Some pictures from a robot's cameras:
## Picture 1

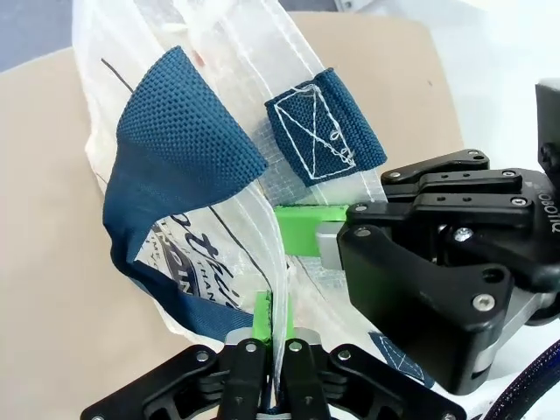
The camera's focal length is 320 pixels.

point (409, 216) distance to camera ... 4.7in
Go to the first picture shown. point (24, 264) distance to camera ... 11.0in
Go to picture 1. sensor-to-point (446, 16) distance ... 22.4in
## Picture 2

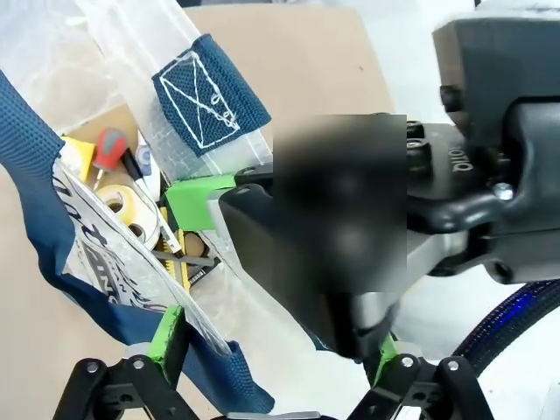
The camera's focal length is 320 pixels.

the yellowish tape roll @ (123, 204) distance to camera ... 13.2in
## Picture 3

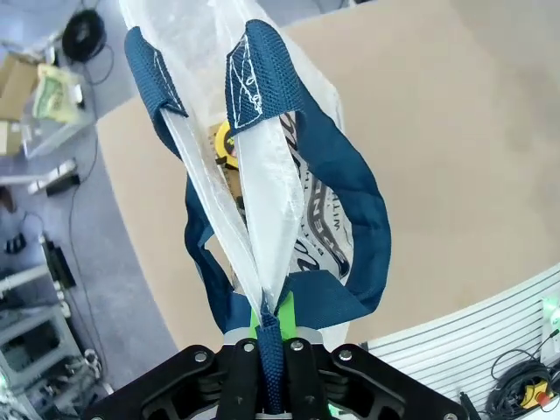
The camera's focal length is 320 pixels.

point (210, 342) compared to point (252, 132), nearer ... point (252, 132)
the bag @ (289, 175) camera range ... 4.3in
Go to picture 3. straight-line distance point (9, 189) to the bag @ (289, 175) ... 100.8in
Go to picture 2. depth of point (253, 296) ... 17.2in
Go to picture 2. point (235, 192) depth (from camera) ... 4.0in
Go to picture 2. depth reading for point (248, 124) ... 4.2in
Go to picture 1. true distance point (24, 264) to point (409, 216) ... 15.2in
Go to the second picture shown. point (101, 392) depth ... 3.1in
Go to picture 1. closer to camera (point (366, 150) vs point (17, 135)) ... point (366, 150)
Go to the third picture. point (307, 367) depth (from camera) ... 3.6in
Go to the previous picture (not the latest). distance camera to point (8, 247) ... 10.1in
